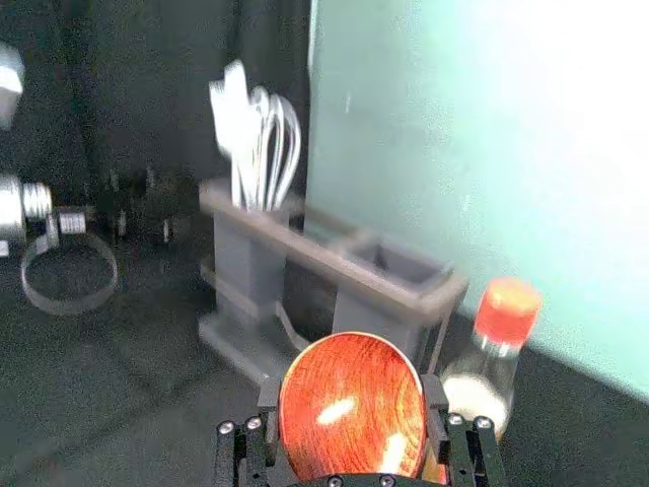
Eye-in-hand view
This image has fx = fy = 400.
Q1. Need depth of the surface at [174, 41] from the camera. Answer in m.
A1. Depth: 0.789 metres.

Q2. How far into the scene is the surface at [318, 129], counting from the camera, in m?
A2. About 0.990 metres from the camera.

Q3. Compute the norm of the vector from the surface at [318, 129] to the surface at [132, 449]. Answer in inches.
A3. Roughly 32.7 inches in a straight line.

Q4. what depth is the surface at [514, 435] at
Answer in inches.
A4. It's about 13.9 inches away.

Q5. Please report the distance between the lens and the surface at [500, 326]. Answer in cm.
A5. Estimated at 22.5 centimetres.

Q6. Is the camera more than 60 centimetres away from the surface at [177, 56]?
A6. Yes

